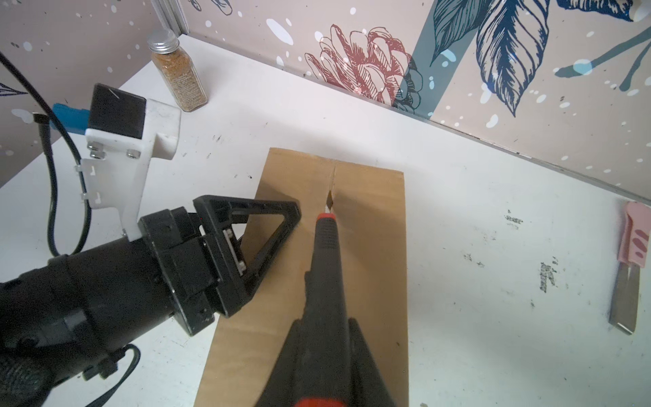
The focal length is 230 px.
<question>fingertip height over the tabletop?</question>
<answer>0.233 m.</answer>
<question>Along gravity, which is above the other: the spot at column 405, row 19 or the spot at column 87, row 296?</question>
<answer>The spot at column 87, row 296.</answer>
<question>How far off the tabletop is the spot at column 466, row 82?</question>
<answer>0.071 m.</answer>
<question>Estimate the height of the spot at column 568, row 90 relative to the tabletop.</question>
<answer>0.111 m.</answer>
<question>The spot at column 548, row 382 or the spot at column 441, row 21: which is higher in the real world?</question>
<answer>The spot at column 441, row 21.</answer>
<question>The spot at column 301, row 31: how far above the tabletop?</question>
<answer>0.061 m.</answer>
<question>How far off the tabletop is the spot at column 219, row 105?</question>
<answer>0.000 m.</answer>
